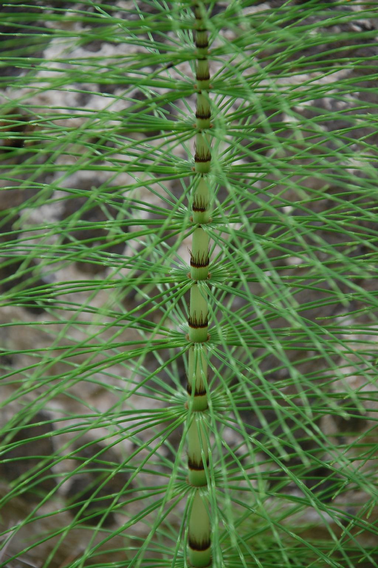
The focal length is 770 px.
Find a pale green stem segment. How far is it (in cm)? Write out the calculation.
Location: (196, 453)
Opposite edges: (196, 416), (197, 487)
Apparent size = √((197 − 196)² + (487 − 416)²) = 71 px
Real size ≈ 3.9 cm
Distance from the camera = focal length × real size ÷ apparent size = 770 × 3.9 ÷ 71 = 42.3 cm
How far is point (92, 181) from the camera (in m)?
0.534
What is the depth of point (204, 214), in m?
0.384
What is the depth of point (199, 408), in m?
0.418
